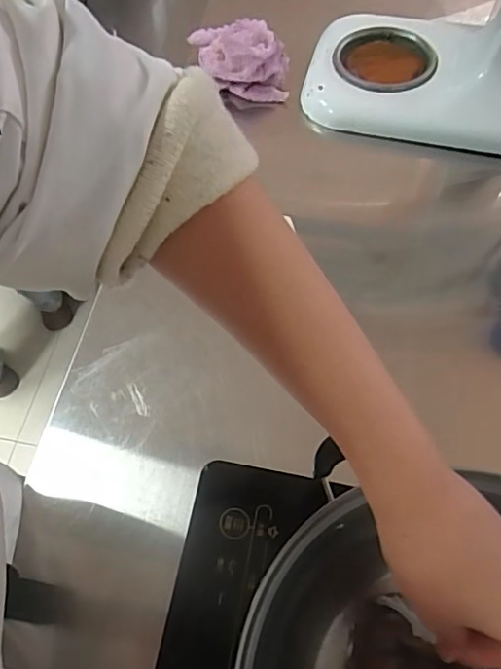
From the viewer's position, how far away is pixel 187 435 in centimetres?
52.0

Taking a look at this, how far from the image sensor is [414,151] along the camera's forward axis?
70.7cm

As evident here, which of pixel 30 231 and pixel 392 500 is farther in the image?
pixel 392 500

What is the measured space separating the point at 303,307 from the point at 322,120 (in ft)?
1.780

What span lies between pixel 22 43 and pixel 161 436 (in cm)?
38.2

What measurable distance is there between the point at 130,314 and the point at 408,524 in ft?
1.358

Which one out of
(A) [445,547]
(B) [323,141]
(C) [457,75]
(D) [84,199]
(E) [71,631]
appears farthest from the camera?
(B) [323,141]

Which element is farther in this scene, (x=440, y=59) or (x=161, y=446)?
(x=440, y=59)

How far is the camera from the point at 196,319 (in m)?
0.577

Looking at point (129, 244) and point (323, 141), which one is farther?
point (323, 141)

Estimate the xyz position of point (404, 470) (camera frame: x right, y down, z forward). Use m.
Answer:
(0.063, 0.057, 0.229)

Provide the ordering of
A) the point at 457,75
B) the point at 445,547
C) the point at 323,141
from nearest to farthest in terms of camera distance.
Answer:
the point at 445,547 < the point at 457,75 < the point at 323,141

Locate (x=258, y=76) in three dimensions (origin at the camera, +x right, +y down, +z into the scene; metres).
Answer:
(0.008, -0.334, 0.711)

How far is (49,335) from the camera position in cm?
146.4

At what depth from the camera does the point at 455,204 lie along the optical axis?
2.765ft

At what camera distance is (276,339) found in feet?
0.799

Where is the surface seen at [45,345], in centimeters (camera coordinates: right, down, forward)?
(-56.7, 3.0, 146.1)

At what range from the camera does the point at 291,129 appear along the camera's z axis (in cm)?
78.1

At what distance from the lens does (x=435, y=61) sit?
703 millimetres

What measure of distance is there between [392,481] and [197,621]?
9.16 inches

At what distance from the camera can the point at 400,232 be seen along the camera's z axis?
2.988 ft

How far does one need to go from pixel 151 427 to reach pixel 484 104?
0.529 m

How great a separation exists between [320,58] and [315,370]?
621mm
